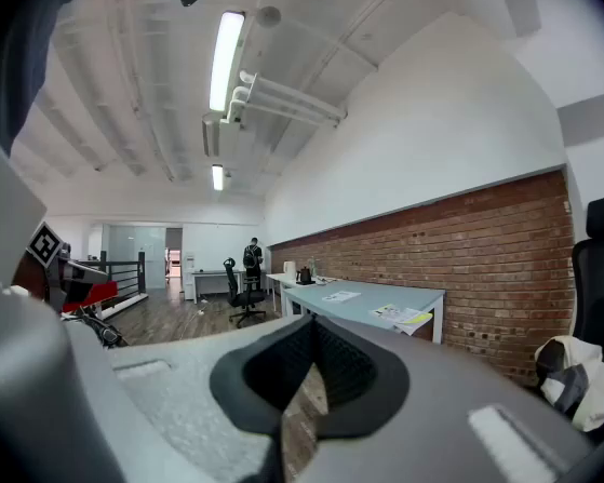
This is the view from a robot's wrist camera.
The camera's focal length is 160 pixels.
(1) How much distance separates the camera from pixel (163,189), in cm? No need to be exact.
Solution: 381 cm
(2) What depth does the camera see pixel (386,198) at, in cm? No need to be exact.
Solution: 124 cm
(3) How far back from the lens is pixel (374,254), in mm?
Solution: 1519 mm
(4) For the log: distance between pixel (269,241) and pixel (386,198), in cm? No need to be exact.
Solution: 354 cm
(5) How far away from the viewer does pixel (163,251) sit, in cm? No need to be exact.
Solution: 431 cm
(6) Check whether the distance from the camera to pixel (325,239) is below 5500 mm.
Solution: yep
